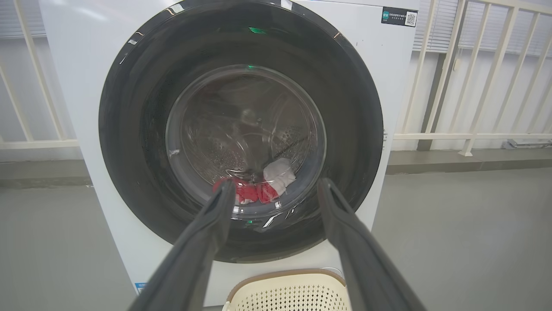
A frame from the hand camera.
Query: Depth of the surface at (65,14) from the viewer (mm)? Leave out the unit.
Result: 274
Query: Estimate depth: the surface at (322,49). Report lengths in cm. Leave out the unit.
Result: 30.6
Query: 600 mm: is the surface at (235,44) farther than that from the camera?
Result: no
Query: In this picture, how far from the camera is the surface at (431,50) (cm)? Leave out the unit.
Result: 122.6
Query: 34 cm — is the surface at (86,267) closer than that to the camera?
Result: no
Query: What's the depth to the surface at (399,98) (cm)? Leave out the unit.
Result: 38.7
